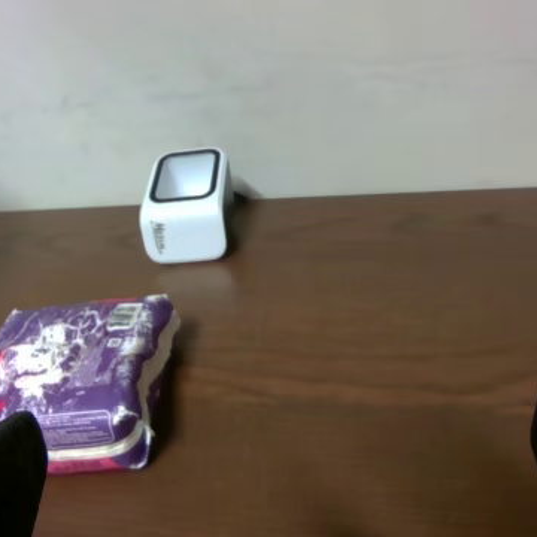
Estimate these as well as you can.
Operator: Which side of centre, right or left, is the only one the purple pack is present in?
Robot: left
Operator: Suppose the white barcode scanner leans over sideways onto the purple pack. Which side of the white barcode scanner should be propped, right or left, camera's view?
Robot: left
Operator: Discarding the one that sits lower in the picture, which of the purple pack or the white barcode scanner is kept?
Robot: the white barcode scanner
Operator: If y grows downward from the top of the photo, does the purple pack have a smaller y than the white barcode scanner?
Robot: no
